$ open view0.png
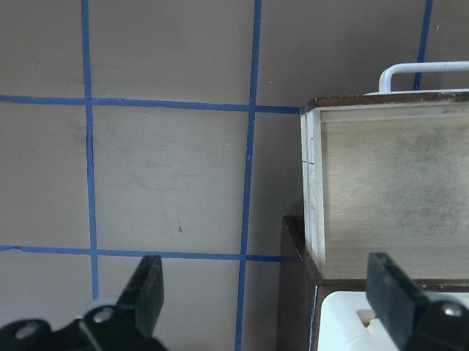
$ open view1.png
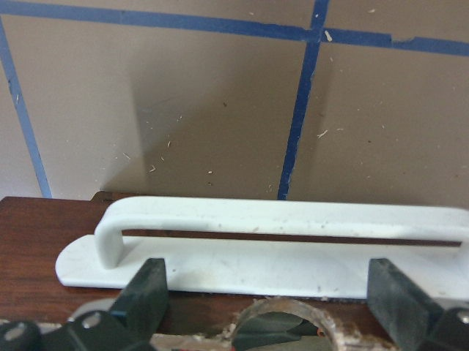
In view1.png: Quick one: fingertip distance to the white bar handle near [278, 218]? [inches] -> 1.0 in.
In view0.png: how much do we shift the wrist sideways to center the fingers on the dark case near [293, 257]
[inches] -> Right 2.0 in.
